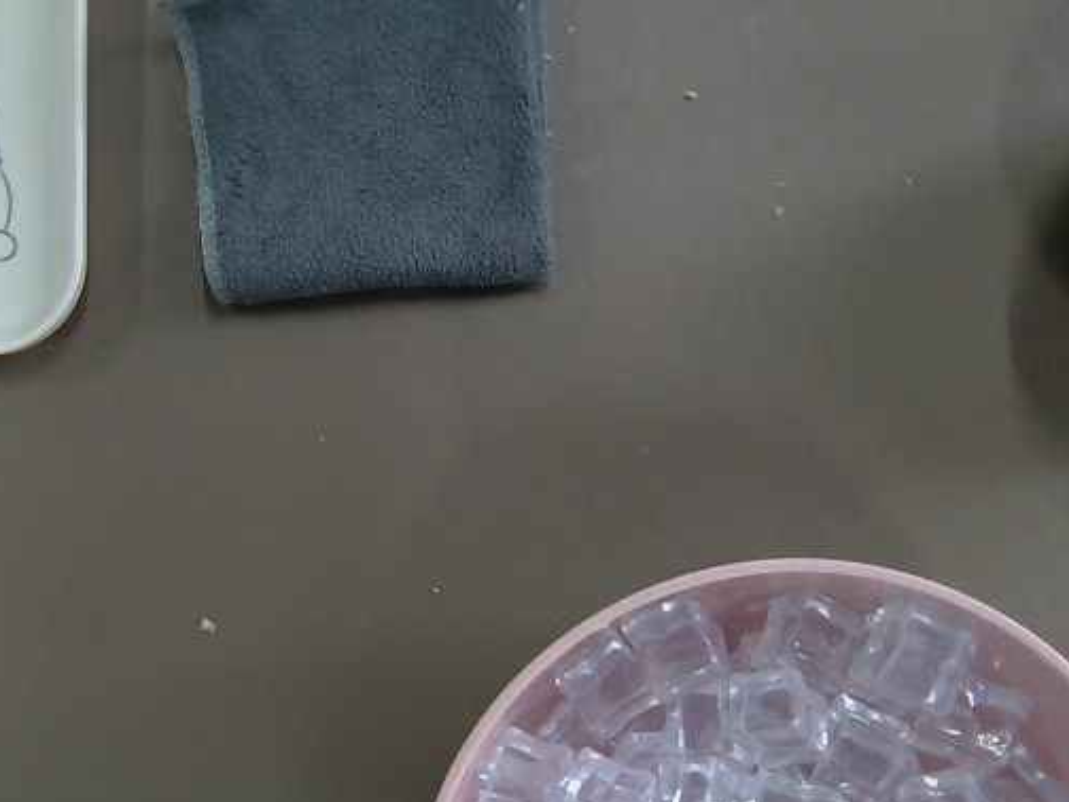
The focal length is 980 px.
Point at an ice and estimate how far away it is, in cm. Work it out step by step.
Location: (910, 656)
Edges: (868, 641), (953, 681)
Size in the image = √((953 − 868)² + (681 − 641)²) = 94 px
Physical size ≈ 2.5 cm
Depth = focal length × physical size ÷ size in the image = 980 × 2.5 ÷ 94 = 26.1 cm
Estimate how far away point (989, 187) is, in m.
0.34
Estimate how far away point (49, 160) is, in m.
0.36
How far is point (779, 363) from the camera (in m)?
0.35
